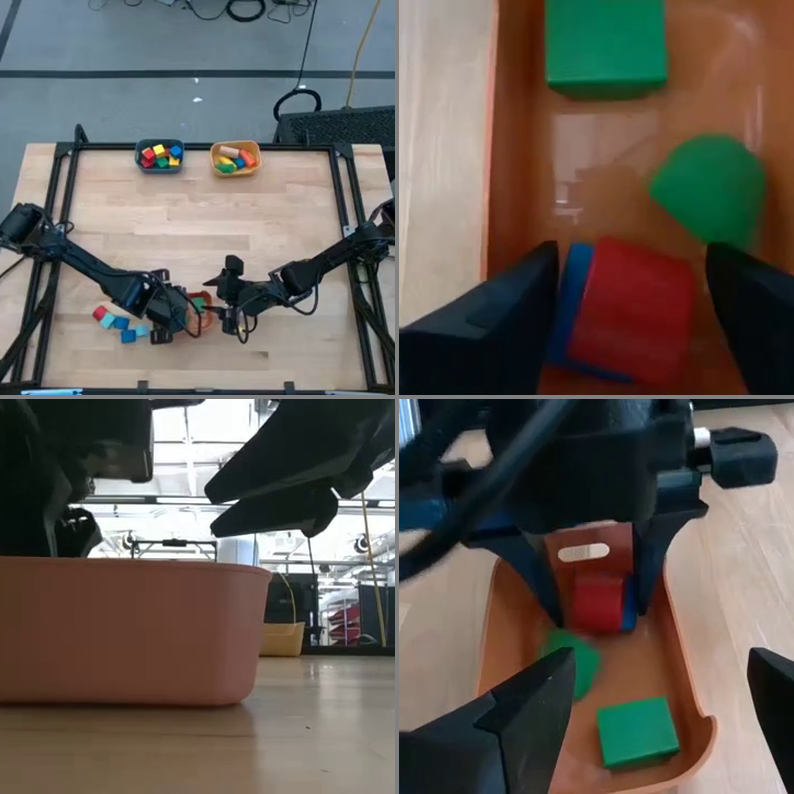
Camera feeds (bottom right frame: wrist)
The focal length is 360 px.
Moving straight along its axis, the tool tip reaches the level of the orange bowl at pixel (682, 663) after 6.8 cm.
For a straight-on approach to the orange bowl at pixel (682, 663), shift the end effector 1.7 cm right and 4.2 cm down.
